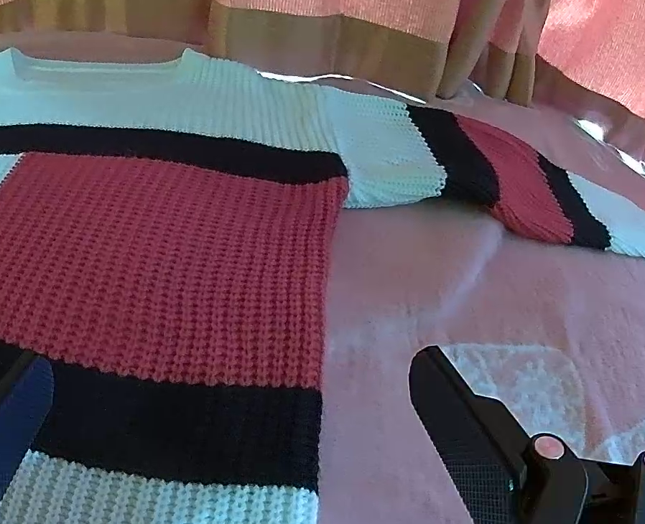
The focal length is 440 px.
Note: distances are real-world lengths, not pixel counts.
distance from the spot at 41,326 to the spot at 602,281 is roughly 16.1 inches
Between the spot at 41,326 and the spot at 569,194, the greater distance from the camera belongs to the spot at 569,194.
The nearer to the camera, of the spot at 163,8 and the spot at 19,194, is the spot at 19,194.
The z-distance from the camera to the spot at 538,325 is 11.0 inches.
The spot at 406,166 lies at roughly 13.5 inches from the camera.
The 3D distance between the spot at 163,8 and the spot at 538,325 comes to 19.5 inches.
